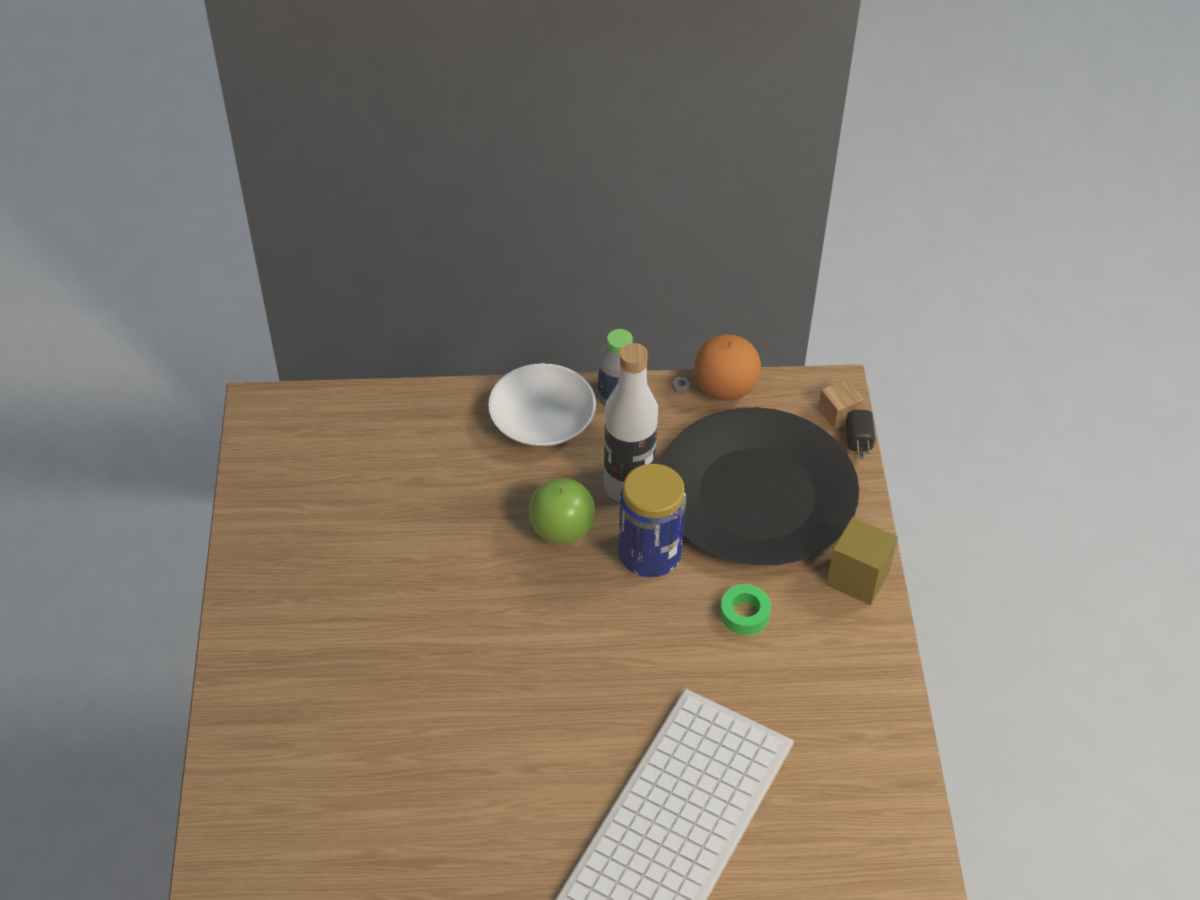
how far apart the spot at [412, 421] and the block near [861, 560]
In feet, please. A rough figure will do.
about 2ft
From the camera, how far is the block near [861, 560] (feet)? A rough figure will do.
about 6ft
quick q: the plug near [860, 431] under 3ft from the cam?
no
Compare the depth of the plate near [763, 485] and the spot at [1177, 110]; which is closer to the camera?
the plate near [763, 485]
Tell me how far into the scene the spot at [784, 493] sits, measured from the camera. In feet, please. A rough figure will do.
about 7ft
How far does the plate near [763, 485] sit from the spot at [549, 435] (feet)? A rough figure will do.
about 1ft
